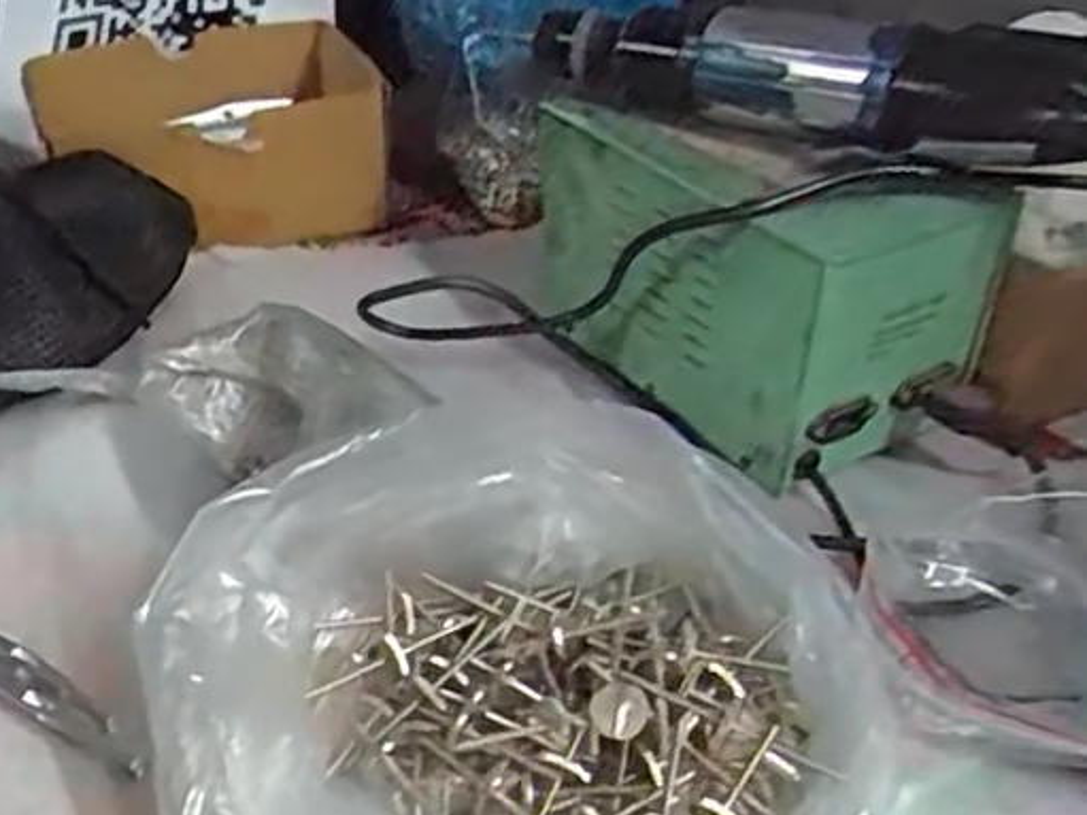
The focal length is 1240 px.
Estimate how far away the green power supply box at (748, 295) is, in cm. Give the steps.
Opposite edges: (536, 149), (1009, 246)
Physical size ≈ 18.3 cm
Size in pixels = √((1009 − 536)² + (246 − 149)²) = 483 px
Distance = focal length × physical size / size in pixels = 1240 × 18.3 / 483 = 47.0 cm
